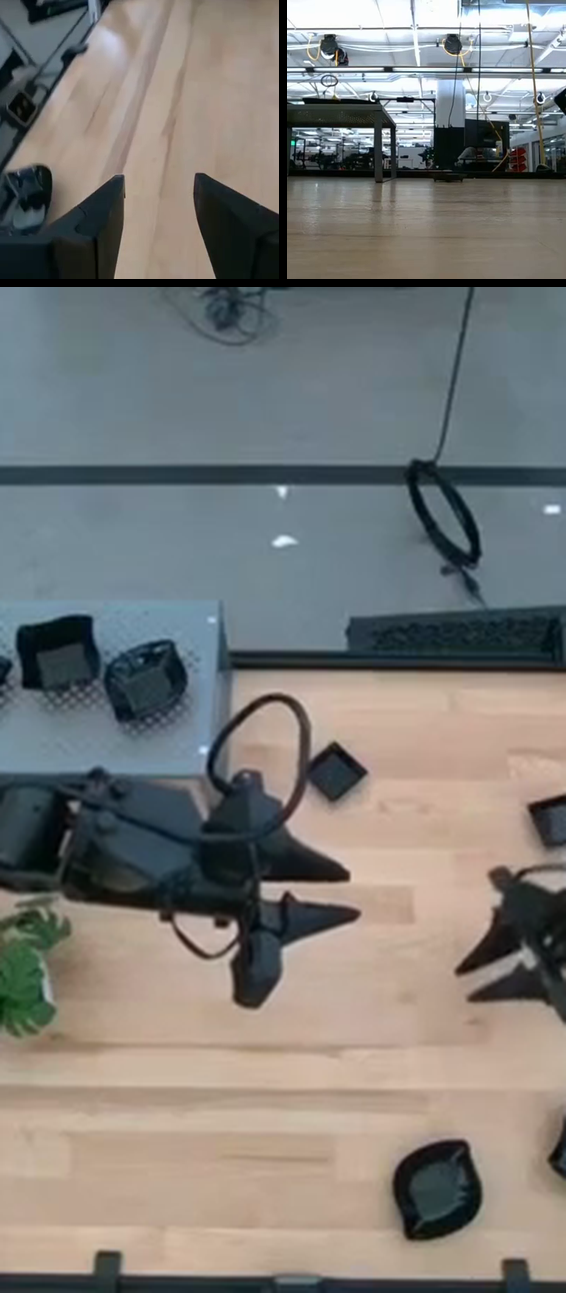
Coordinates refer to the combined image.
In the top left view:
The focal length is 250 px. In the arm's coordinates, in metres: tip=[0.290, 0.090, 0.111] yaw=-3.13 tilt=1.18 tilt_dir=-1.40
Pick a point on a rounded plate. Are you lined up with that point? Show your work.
Rounded plate: pixel (19, 201)
Where the gripper would land, going straight down: (205, 268)
Error right in the image ≈ -0.163 m
Error up in the image ≈ 0.072 m
Image right, in the arm's axes = (cos(yaw), sin(yaw)) = (cos(-3.13), sin(-3.13)) = (-1.000, -0.012)
Image up, in the arm's axes = (-sin(yaw), cos(yaw)) = (0.012, -1.000)
Move = error right × image right + error up × image up = -0.163 × (-1.000, -0.012) + 0.072 × (0.012, -1.000) = (0.164, -0.070) m
Target = tip + move = (0.290, 0.090) + (0.164, -0.070) = (0.454, 0.020) m
Distance to move = √(0.164² + (-0.070)²) = 0.178 m
Lined up (within 0.02 m)? 0.178 ≥ 0.02, so no
